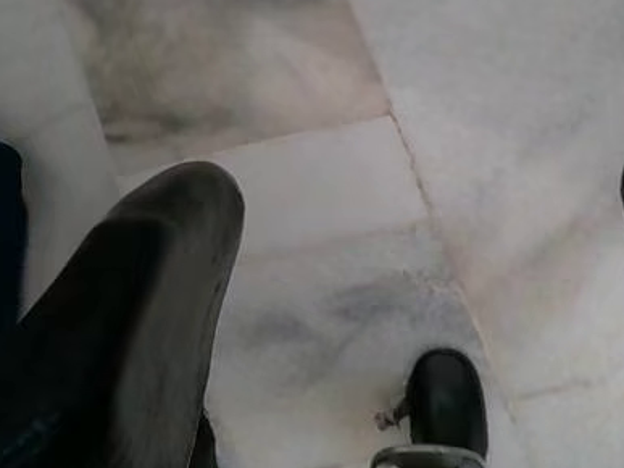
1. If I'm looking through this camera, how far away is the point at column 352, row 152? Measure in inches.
25.0 inches
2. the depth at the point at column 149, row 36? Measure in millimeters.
681 millimeters
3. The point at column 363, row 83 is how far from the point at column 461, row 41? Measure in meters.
0.105 meters
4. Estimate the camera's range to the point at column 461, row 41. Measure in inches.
24.2 inches
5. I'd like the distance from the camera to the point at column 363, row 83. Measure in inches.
24.9 inches
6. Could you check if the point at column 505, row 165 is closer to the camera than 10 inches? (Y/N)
N
